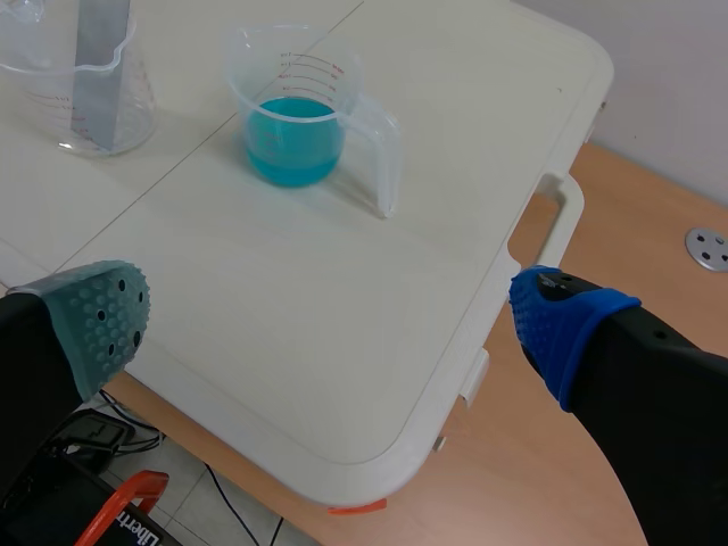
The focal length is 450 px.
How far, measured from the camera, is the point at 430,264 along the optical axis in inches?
13.47

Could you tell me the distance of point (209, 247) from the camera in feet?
1.07

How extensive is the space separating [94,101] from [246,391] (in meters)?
0.22

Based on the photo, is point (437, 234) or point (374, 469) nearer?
point (374, 469)

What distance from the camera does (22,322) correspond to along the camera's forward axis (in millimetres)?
77

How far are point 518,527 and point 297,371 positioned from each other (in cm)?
34.1

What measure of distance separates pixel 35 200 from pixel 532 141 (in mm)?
417

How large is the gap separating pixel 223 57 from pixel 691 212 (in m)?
0.73

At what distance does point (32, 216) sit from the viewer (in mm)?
322

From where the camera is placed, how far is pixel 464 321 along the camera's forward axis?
0.32 m

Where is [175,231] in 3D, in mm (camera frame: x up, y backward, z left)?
(29, -330, 145)

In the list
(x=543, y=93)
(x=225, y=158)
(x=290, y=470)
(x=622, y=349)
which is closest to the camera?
(x=622, y=349)

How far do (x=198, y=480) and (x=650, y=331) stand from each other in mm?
1204

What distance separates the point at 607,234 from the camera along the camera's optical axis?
67.4 cm

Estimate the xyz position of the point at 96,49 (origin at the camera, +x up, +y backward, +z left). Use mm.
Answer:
(161, -321, 201)

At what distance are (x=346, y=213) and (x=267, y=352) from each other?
0.13 metres

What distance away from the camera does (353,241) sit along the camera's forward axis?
0.34 meters

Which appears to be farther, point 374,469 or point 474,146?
point 474,146

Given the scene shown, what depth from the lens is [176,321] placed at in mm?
299

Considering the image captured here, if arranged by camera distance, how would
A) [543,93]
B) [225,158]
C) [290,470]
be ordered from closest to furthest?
[290,470] → [225,158] → [543,93]

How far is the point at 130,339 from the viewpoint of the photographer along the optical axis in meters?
0.10

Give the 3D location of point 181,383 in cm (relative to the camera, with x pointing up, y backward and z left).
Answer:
(-7.2, -28.0, 12.0)

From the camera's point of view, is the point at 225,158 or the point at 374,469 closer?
the point at 374,469
